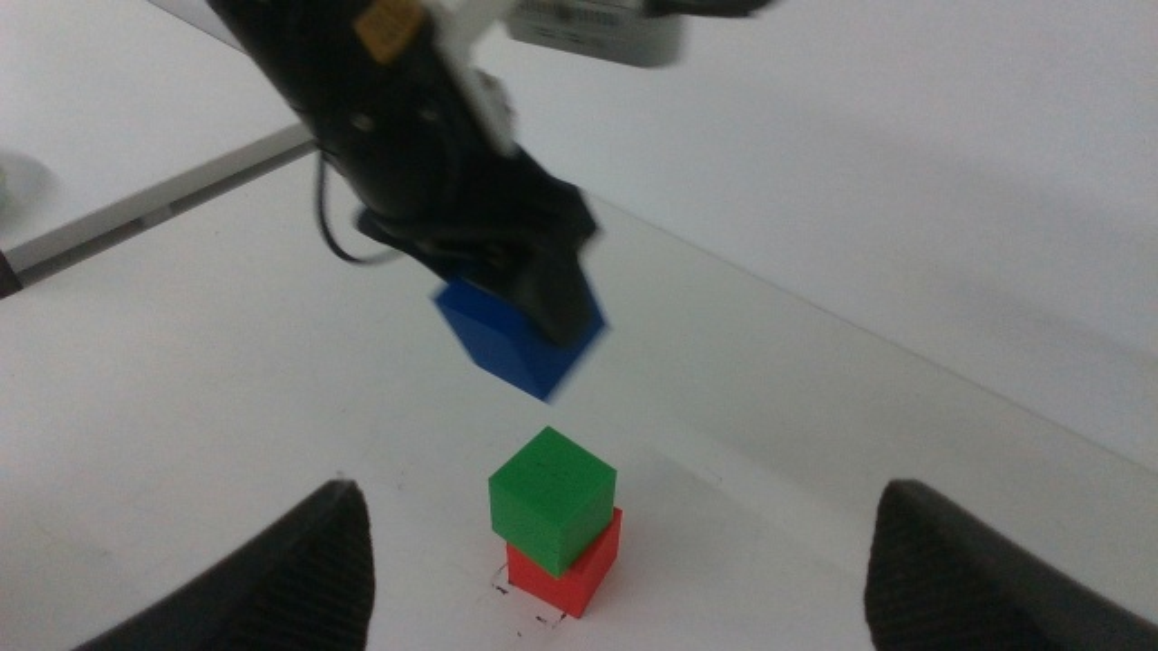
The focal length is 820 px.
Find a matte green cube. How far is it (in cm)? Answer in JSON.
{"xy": [552, 487], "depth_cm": 43.2}
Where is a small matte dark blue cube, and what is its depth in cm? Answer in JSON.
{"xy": [512, 353], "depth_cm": 34.3}
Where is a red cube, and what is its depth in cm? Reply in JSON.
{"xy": [565, 590], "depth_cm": 47.2}
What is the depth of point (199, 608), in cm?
8.0
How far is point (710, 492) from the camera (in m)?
0.56
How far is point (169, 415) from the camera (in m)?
0.59
